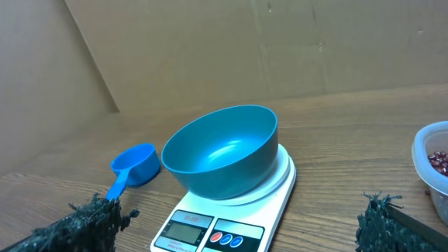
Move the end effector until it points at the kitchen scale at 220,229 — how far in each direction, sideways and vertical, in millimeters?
Left by 29 millimeters; down by 180 millimeters.
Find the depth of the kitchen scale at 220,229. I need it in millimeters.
About 308 millimeters.
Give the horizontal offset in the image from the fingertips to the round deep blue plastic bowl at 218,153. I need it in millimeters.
Left by 43 millimeters.
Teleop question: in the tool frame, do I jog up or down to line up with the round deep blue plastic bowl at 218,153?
Down.
